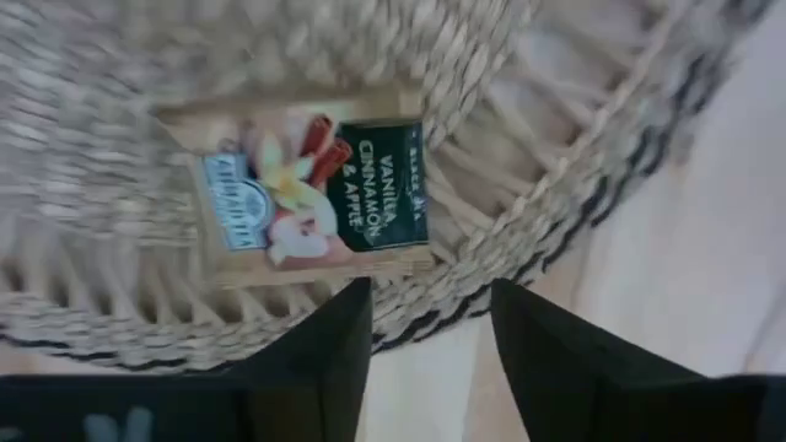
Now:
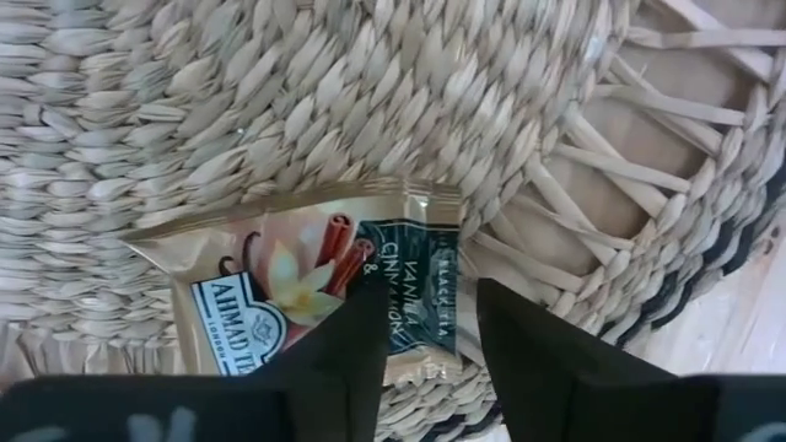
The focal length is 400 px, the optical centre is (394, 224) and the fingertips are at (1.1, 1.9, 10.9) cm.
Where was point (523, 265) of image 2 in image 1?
[485, 174]
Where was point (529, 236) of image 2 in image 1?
[489, 148]
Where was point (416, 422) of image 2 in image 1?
[398, 318]
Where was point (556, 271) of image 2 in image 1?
[511, 179]
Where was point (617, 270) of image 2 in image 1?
[558, 175]
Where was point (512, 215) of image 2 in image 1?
[471, 128]
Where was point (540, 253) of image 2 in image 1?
[498, 162]
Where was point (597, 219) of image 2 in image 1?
[540, 129]
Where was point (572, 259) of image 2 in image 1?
[523, 167]
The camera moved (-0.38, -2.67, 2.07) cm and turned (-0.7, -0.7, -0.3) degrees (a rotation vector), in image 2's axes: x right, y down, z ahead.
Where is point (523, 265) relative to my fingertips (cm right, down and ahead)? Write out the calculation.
In image 1: (485, 174)
Lens distortion: small
Without the rotation = (485, 174) rotated by (0.7, 0.7, 0.3) degrees = (491, 169)
Shift in y = 169 - 265 = -96 px
Pixels from centre = 169 - 224 = -55 px
Depth = (focal length · move down - pixels from centre · move ahead) / shift = (400 · (-2.67) - (-55) · 2.07) / (-96) = (-1068 - (-113.85)) / (-96) = -954.15 / (-96) = 9.9 cm
Right of the camera = (x - centre x) · depth / focal length = (523 - 394) · 9.9 / 400 = 3.2 cm
Down from the camera = (y - centre y) · depth / focal length = (265 - 224) · 9.9 / 400 = 1.0 cm
Offset = (right, down, depth) - fingertips = (3.2, 1.0, 9.9) - (1.1, 1.9, 10.9) = (2.1, -0.9, -1.0) cm
Would closing now pinch that exact spot? maybe
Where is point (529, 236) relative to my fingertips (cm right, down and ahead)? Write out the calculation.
In image 1: (489, 148)
Lens distortion: small
Without the rotation = (489, 148) rotated by (0.7, 0.7, 0.3) degrees = (495, 143)
Shift in y = 143 - 236 = -93 px
Pixels from centre = 143 - 224 = -81 px
Depth = (focal length · move down - pixels from centre · move ahead) / shift = (400 · (-2.67) - (-81) · 2.07) / (-93) = (-1068 - (-167.67)) / (-93) = -900.33 / (-93) = 9.7 cm
Right of the camera = (x - centre x) · depth / focal length = (529 - 394) · 9.7 / 400 = 3.3 cm
Down from the camera = (y - centre y) · depth / focal length = (236 - 224) · 9.7 / 400 = 0.3 cm
Offset = (right, down, depth) - fingertips = (3.3, 0.3, 9.7) - (1.1, 1.9, 10.9) = (2.2, -1.6, -1.2) cm
Would closing now pinch that exact spot? no
